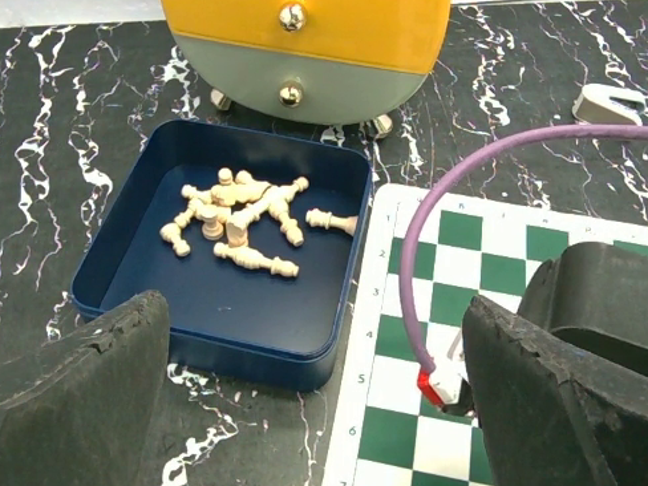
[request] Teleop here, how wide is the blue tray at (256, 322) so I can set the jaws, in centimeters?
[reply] I'd estimate 19.2 centimeters.
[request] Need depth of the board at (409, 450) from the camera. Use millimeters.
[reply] About 382 millimeters.
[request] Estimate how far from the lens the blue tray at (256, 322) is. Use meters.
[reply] 0.432 meters from the camera.
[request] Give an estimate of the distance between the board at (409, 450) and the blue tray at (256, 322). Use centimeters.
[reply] They're about 14.2 centimeters apart.
